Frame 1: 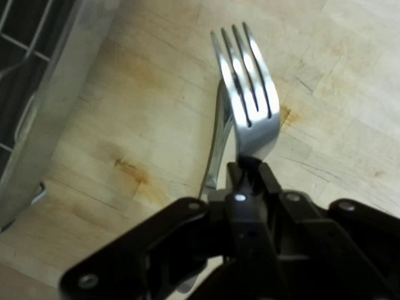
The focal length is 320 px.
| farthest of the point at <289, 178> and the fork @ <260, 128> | The point at <289, 178> |
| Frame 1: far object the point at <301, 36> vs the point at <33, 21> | The point at <301, 36> |
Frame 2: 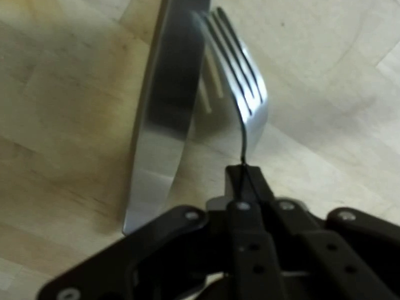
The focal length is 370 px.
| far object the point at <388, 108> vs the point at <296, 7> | The point at <388, 108> |
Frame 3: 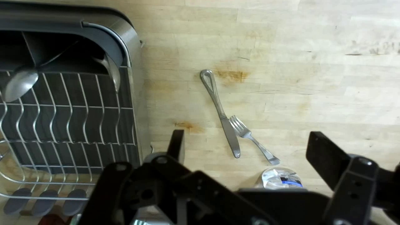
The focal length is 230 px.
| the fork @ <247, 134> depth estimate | 532 millimeters |
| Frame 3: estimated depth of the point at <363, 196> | 83 millimeters |
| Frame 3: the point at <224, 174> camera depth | 614 millimeters |
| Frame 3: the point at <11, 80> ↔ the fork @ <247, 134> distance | 431 millimeters |
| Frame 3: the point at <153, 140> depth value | 551 millimeters |
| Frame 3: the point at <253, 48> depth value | 432 millimeters |
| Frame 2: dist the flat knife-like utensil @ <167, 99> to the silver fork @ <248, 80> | 35 millimeters |
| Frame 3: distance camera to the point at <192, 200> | 88 millimeters |
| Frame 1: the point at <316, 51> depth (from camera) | 326 millimeters |
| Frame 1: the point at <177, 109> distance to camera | 335 millimeters |
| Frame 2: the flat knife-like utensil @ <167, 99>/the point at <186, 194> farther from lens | The point at <186, 194> |
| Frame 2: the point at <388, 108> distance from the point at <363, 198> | 55 millimeters |
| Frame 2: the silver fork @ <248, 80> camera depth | 154 millimeters |
